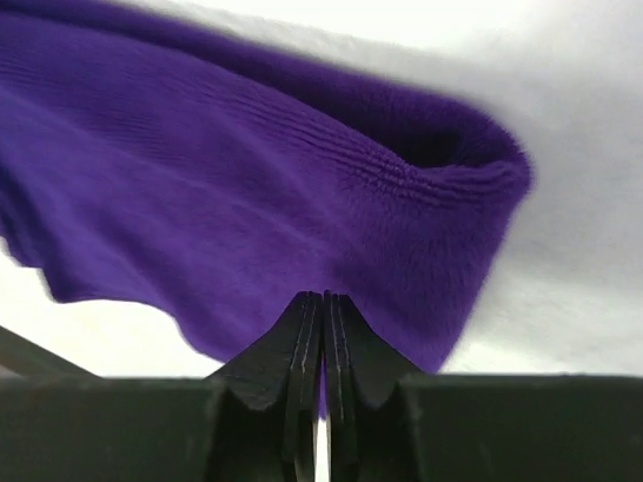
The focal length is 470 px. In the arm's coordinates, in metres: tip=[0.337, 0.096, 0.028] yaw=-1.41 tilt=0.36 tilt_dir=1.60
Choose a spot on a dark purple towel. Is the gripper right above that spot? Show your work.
Dark purple towel: at (197, 173)
Where the gripper would land: (335, 252)
Error right in the picture ≈ -0.053 m
Error up in the picture ≈ 0.018 m
Picture right, in the arm's axes = (cos(yaw), sin(yaw)) = (cos(-1.41), sin(-1.41)) = (0.160, -0.987)
Picture up, in the arm's axes = (-sin(yaw), cos(yaw)) = (0.987, 0.160)
Move = error right * picture right + error up * picture up = -0.053 * (0.160, -0.987) + 0.018 * (0.987, 0.160) = (0.009, 0.055) m
New position = tip + move = (0.337, 0.096) + (0.009, 0.055) = (0.346, 0.151) m
Length of the move = sqrt(0.009^2 + 0.055^2) = 0.056 m
Lined up (within 0.02 m)? 0.056 >= 0.02, so no
